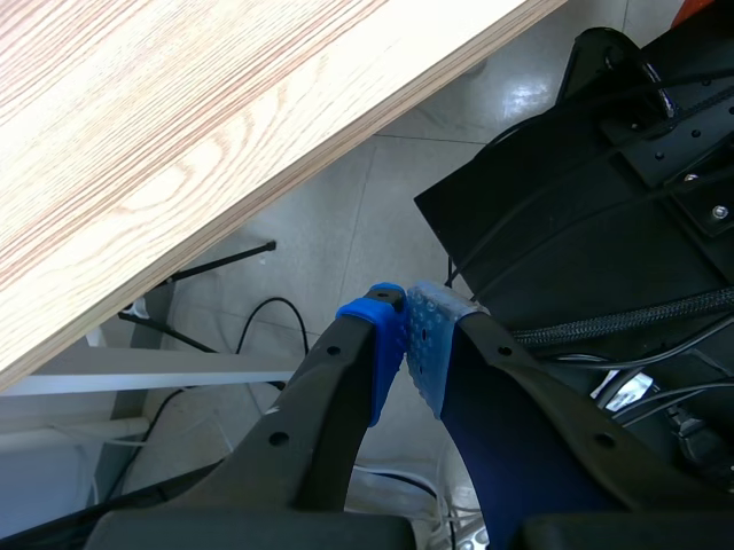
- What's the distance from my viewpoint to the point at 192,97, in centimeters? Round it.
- Somewhere near 20cm.
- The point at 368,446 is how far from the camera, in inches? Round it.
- Maybe 35in.
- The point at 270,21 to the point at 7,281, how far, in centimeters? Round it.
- Straight line: 18cm.
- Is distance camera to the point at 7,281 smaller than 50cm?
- yes
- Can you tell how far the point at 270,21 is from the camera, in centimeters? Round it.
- Maybe 20cm.
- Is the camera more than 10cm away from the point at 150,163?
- yes
